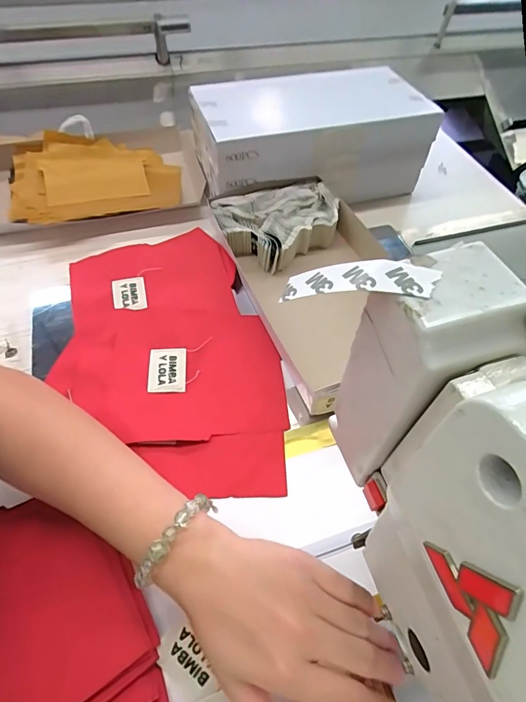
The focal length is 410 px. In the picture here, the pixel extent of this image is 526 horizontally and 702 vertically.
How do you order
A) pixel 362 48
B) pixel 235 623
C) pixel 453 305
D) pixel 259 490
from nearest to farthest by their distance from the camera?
pixel 453 305, pixel 235 623, pixel 259 490, pixel 362 48

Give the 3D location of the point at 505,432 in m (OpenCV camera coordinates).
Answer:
(0.063, 0.021, 0.108)

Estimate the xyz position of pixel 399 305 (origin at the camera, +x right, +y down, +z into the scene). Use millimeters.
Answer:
(47, -16, 143)

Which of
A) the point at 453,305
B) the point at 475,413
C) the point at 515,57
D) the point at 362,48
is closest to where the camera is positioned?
the point at 475,413

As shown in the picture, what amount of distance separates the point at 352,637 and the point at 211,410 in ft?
0.691

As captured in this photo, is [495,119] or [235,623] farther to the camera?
[495,119]

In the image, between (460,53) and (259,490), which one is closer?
(259,490)

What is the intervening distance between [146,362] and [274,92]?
1.480 ft

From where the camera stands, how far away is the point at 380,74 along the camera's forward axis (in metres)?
0.624

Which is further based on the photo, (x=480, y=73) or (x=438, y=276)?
(x=480, y=73)

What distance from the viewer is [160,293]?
1.520 feet

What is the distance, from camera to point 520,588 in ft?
0.362

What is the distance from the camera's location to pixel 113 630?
278mm

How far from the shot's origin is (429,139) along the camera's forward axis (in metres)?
0.574

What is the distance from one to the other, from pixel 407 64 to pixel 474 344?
1.320 metres

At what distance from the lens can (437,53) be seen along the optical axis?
3.878 ft

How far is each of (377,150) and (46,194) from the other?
1.517ft

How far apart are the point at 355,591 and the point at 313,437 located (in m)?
0.139

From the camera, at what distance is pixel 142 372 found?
40.0 centimetres

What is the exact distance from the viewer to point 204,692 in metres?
0.268

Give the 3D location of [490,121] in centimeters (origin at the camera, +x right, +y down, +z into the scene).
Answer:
(65.0, -65.5, 118.1)

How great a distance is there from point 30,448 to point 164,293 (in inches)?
9.32

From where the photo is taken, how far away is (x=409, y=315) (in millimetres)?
140
